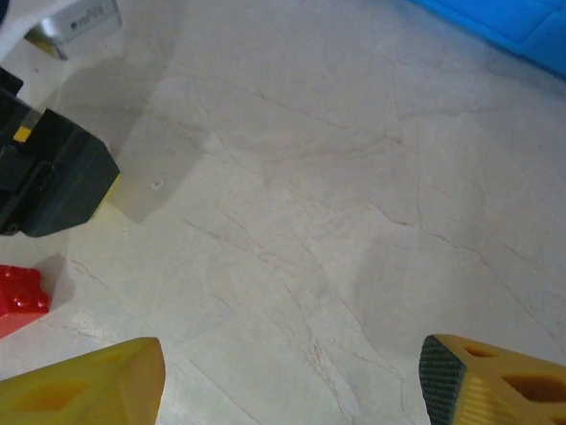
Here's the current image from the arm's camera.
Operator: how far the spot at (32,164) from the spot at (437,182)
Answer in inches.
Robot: 8.6 in
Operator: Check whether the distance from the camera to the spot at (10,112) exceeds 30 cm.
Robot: no
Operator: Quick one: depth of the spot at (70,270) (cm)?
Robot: 24.0 cm
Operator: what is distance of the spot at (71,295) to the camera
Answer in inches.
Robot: 9.3 in
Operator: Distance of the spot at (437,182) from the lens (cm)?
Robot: 23.4 cm
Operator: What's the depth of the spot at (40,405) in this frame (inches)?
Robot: 2.8 in
